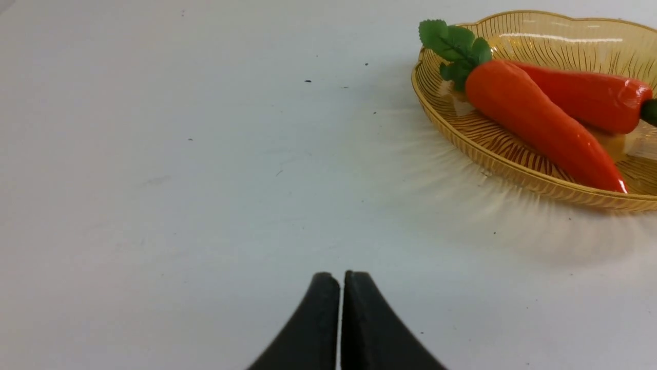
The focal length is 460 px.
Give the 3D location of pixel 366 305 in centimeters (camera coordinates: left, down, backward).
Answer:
(-0.7, 2.4, -9.6)

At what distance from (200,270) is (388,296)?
0.349 ft

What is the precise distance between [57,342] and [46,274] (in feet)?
0.156

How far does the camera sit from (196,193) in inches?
12.15

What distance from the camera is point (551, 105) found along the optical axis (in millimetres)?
320

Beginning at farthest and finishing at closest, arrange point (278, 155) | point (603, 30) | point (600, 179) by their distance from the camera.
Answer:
point (603, 30) → point (278, 155) → point (600, 179)

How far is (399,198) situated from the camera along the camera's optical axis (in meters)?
0.305

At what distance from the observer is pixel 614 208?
272mm

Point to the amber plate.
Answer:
(462, 133)

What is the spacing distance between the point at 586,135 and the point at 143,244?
0.287m

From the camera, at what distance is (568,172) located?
0.308 meters

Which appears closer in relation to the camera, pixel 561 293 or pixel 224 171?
pixel 561 293

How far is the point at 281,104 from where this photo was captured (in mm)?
386

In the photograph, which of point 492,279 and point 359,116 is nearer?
point 492,279

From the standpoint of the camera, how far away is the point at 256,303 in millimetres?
247

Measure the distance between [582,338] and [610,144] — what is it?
168mm

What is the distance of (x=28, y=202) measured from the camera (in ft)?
0.994

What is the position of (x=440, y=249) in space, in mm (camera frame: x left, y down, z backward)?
(-65, 35, -274)
